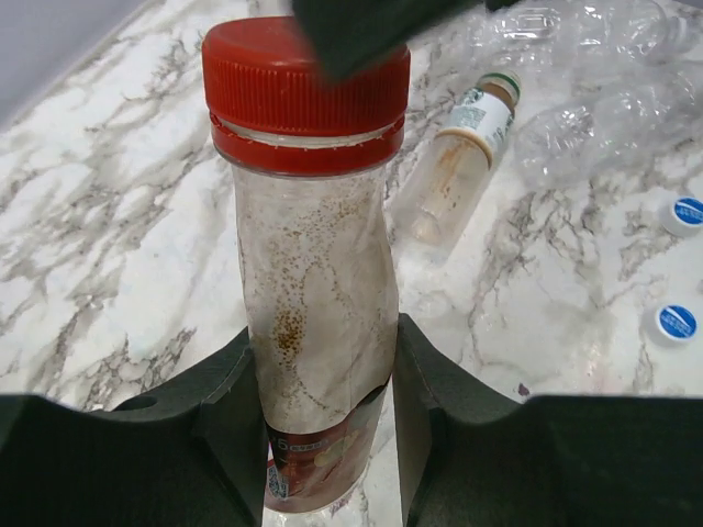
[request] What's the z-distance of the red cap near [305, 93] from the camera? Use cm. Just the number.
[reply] 7.0
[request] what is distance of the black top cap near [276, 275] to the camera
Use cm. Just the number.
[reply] No black top cap in view.
